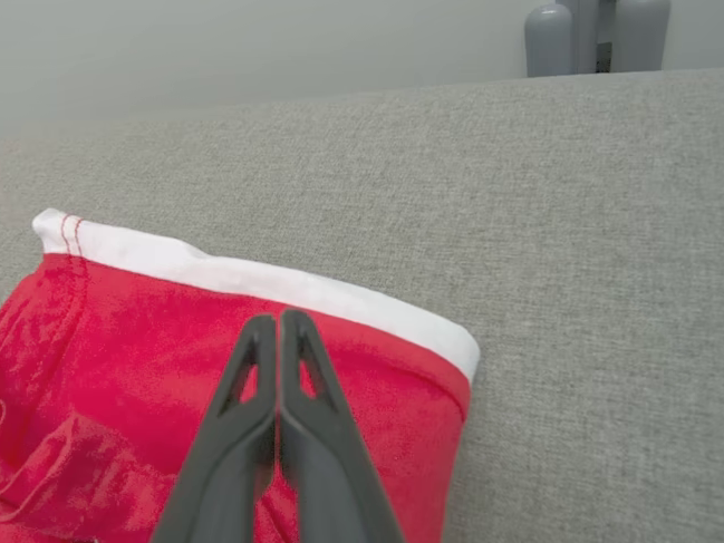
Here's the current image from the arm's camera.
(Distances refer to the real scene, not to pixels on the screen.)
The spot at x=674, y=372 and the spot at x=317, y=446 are 14.7 cm apart.
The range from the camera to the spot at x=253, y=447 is 7.2 cm.
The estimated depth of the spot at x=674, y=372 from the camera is 18.1 cm.
